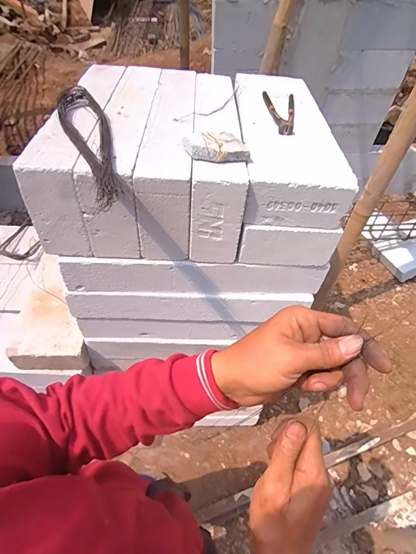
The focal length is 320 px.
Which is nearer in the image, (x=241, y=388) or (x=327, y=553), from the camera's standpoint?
(x=241, y=388)

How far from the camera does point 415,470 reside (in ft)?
4.41

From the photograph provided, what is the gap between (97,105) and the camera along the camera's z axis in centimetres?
65.8

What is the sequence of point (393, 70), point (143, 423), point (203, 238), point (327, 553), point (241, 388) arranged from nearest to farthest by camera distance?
point (241, 388) < point (143, 423) < point (203, 238) < point (327, 553) < point (393, 70)

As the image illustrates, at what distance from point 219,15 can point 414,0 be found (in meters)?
0.88

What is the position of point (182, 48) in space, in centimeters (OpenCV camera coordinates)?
(-15.9, -143.2, 203.0)

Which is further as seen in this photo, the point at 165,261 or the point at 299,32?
the point at 299,32

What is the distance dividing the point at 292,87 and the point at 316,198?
17.90 inches

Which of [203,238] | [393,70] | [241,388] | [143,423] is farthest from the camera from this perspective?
[393,70]

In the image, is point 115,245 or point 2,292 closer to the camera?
point 115,245

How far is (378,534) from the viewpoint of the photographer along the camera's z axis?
1305mm

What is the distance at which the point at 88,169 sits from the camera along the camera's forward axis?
541 millimetres

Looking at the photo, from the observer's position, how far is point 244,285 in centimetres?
74.8

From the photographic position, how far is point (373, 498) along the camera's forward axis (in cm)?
136.7

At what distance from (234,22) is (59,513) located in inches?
70.48

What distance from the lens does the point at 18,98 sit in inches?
89.25

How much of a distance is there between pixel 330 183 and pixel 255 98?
38.1 centimetres

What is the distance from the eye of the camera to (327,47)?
157.4 centimetres

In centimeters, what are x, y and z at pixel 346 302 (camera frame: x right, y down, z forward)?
(83.2, 15.5, 195.1)

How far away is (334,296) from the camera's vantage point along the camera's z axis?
6.529 feet

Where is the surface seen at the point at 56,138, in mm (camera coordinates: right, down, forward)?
(-284, -260, 607)

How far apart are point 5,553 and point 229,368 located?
187mm

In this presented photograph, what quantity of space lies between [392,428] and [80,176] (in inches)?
59.49
